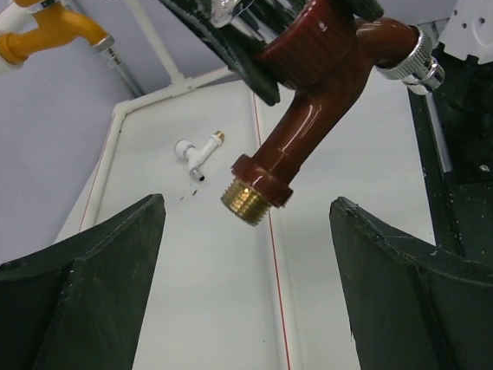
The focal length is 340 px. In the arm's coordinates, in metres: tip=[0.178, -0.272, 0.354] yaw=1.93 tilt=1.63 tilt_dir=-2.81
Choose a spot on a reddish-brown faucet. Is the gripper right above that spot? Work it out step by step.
Reddish-brown faucet: at (326, 54)
Going straight down, the gripper lands at: (244, 206)
Gap right in the image: about 0.050 m
Gap up in the image: about 0.021 m
Image right, in the arm's axes = (cos(yaw), sin(yaw)) = (cos(1.93), sin(1.93)) = (-0.352, 0.936)
Image up, in the arm's axes = (-sin(yaw), cos(yaw)) = (-0.936, -0.352)
Move = gap right * image right + gap up * image up = 0.050 * (-0.352, 0.936) + 0.021 * (-0.936, -0.352) = (-0.037, 0.039) m
Goal = tip + move = (0.178, -0.272) + (-0.037, 0.039) = (0.141, -0.233) m
Length of the move = sqrt((-0.037)^2 + 0.039^2) = 0.054 m
Lined up (within 0.02 m)? 0.054 >= 0.02, so no
